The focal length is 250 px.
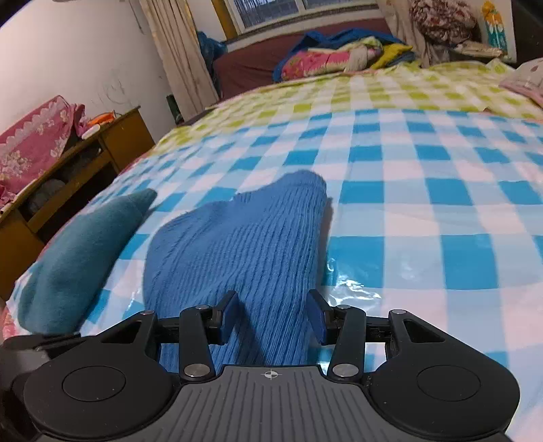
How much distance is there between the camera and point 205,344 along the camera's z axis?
0.226ft

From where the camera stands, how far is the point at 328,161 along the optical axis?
38.4 centimetres

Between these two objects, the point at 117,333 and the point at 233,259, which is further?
the point at 233,259

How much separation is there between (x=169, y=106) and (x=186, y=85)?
349mm

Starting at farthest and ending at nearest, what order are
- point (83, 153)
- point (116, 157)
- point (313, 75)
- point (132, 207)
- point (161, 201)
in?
point (313, 75) → point (116, 157) → point (83, 153) → point (161, 201) → point (132, 207)

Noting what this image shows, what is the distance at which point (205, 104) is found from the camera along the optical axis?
2.099m

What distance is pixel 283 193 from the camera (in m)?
0.267

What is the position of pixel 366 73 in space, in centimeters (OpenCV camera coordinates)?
(41.7, -71.1, 89.6)

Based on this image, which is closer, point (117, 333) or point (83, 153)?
point (117, 333)

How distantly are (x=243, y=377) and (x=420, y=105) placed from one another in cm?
65.6

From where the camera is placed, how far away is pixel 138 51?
1.674m

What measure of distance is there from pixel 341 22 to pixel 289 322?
7.328 ft

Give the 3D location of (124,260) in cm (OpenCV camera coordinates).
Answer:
(-23.2, 3.9, 34.7)

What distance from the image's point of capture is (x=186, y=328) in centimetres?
7.8

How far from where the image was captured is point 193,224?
0.892 ft

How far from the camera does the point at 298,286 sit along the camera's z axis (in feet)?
0.563

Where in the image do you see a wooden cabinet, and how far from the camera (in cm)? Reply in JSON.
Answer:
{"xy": [85, 170], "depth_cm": 103.7}

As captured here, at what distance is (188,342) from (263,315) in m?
0.095
